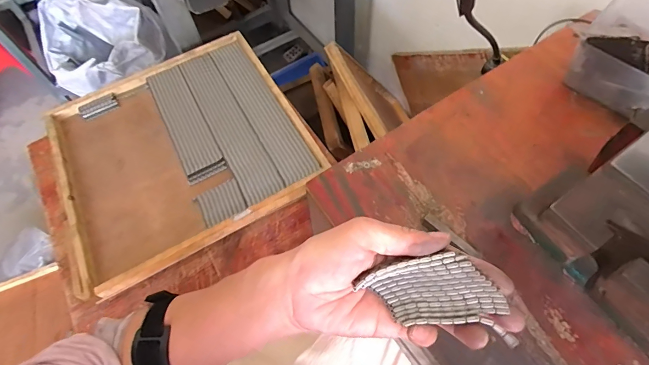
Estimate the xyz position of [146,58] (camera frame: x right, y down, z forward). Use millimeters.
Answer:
(-487, -340, 1003)

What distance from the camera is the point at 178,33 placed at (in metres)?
0.747

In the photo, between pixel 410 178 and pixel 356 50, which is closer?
pixel 410 178

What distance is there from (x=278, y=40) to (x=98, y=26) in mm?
598

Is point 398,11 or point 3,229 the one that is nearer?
point 398,11

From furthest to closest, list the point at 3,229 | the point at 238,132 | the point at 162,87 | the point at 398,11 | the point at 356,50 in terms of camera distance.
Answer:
the point at 3,229 > the point at 356,50 > the point at 398,11 > the point at 162,87 > the point at 238,132

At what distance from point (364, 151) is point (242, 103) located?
1.158ft

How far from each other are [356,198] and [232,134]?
0.347m

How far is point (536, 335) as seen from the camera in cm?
32.4

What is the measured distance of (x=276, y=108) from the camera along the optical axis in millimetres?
672

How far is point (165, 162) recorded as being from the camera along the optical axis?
0.638m

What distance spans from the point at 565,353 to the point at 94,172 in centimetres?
71.5

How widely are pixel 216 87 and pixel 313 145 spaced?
0.820 feet

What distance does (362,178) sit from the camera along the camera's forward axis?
1.342ft

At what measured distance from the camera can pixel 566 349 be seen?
317 millimetres

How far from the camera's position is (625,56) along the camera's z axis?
0.388m

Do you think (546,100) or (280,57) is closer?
(546,100)

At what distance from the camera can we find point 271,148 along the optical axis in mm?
637

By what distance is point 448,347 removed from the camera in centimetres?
32.8

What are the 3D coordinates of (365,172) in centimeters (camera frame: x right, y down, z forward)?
(4.7, -1.1, 41.3)

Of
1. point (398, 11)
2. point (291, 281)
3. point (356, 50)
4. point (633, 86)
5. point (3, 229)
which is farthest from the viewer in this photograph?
point (3, 229)

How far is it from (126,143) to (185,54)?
0.723 ft

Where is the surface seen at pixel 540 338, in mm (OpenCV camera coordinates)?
(190, 137, 323)
